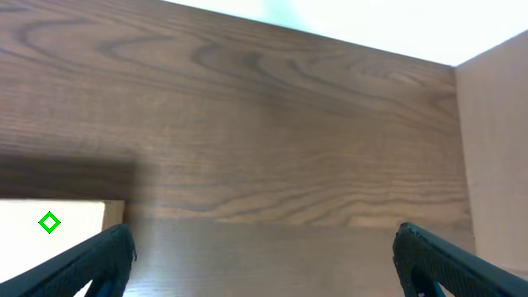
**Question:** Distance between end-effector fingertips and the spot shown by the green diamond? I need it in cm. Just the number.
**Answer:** 26.7

